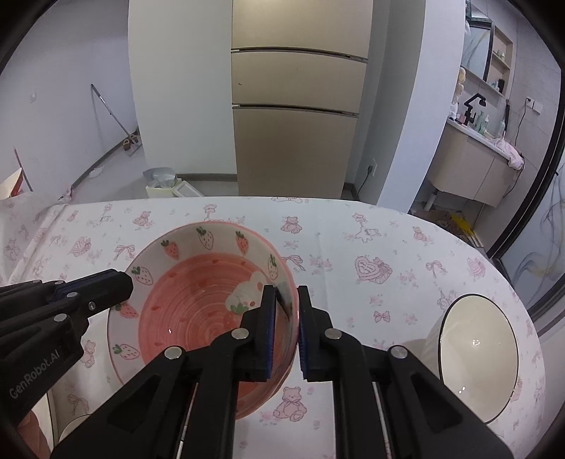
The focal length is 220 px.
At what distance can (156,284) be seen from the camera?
0.435 feet

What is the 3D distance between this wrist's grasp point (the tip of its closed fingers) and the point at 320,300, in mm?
78

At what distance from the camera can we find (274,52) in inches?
23.01

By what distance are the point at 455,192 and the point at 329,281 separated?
4.457ft

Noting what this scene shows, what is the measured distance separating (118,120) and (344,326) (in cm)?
335.6

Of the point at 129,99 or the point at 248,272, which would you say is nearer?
the point at 248,272

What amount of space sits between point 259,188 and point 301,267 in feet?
2.901

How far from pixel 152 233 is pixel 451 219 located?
210.1 cm

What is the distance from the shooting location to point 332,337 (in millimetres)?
74

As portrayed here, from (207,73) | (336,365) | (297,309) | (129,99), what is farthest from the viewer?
(129,99)

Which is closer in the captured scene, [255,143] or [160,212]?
[160,212]

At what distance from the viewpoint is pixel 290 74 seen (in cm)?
65.1

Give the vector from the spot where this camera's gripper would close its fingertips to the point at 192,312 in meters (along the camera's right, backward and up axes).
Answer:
(-0.067, -0.013, -0.019)

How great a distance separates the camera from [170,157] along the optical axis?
1471 millimetres

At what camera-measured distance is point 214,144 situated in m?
1.405

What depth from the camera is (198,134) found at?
4.404ft

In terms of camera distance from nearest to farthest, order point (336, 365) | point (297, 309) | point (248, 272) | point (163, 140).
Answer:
point (336, 365), point (297, 309), point (248, 272), point (163, 140)

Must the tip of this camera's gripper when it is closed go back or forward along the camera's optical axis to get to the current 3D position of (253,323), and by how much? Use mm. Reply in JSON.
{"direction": "back", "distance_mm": 44}

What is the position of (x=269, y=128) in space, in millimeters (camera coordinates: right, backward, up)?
(-51, -822, 448)

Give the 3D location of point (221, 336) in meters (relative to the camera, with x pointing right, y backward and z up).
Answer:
(-0.023, -0.073, -0.038)

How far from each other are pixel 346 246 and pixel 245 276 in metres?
0.139

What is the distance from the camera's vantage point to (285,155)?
0.910 metres

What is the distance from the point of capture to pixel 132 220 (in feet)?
0.831

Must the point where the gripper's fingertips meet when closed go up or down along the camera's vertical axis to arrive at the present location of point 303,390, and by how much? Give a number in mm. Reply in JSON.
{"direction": "down", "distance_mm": 83}

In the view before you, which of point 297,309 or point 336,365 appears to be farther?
point 297,309

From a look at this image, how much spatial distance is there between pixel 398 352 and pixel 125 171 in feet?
8.097

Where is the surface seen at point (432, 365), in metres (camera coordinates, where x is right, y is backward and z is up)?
(0.099, -0.098, -0.085)
